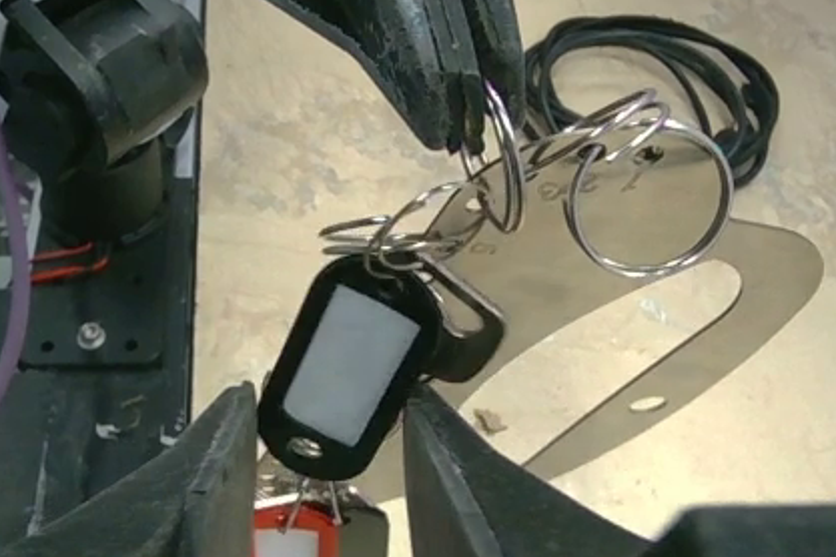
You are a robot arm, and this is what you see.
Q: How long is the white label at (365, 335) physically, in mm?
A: 23 millimeters
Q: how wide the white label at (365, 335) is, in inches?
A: 0.5 inches
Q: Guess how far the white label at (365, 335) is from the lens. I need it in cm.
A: 13.5 centimeters
